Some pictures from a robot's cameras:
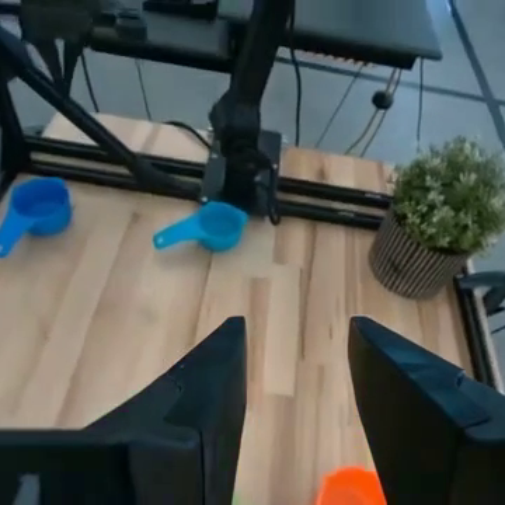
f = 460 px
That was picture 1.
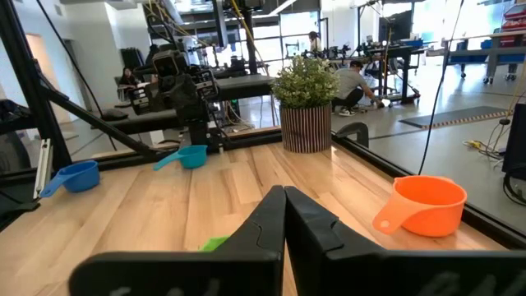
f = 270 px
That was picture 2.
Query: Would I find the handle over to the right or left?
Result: right
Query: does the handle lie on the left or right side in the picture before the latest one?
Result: left
